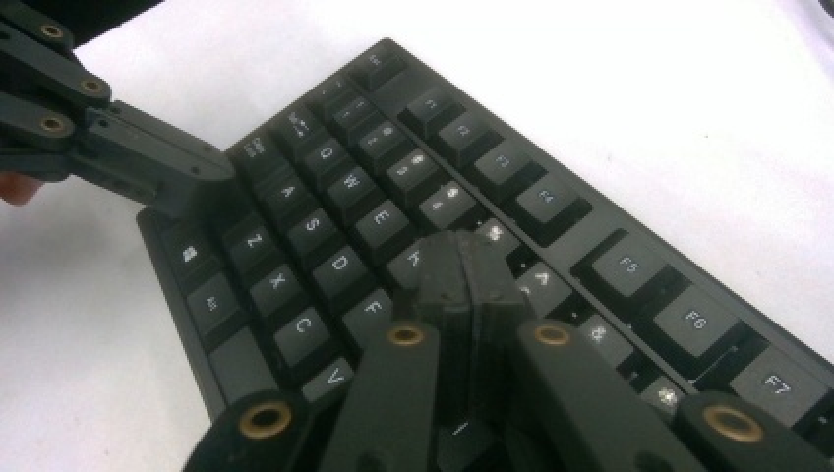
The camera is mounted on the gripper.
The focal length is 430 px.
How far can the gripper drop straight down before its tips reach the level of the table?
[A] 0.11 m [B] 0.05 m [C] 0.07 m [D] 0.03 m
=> D
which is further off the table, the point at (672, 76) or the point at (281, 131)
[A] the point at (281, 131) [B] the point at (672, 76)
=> A
